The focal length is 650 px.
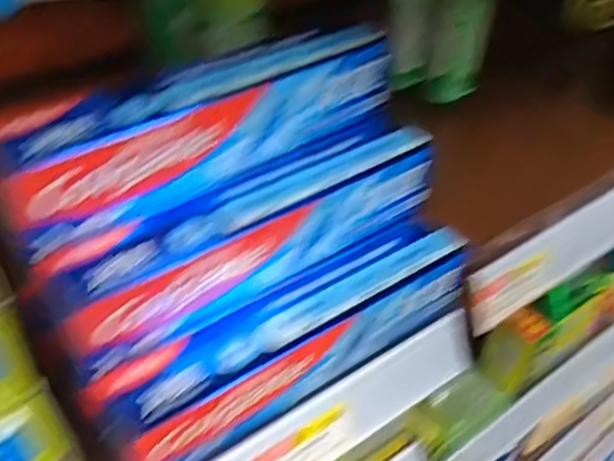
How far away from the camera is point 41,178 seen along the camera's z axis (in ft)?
0.881

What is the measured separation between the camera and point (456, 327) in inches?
15.46

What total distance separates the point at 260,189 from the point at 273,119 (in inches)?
1.43

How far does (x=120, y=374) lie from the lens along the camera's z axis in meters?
0.295

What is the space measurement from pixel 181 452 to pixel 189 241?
0.098 m

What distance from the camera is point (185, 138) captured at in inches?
11.78

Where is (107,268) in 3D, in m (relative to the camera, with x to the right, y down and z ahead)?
(-0.085, 0.016, 0.282)

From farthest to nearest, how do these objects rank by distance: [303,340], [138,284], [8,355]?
1. [303,340]
2. [138,284]
3. [8,355]

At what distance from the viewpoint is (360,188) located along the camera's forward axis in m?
0.353

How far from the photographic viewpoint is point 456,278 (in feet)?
1.246

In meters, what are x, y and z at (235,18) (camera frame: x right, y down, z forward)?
(-0.045, -0.134, 0.418)

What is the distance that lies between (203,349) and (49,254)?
0.080 metres

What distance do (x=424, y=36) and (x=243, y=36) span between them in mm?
152

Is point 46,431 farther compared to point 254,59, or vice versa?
point 254,59

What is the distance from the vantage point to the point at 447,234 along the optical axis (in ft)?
1.198

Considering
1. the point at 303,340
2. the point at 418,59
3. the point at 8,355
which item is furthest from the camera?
the point at 418,59

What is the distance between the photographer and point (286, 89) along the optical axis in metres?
0.330

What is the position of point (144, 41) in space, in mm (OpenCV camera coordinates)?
(-105, -122, 430)

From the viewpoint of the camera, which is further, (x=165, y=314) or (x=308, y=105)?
(x=308, y=105)

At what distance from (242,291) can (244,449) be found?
0.259ft

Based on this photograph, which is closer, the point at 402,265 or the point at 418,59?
the point at 402,265

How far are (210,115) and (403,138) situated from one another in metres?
0.115

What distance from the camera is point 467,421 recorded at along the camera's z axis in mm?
579
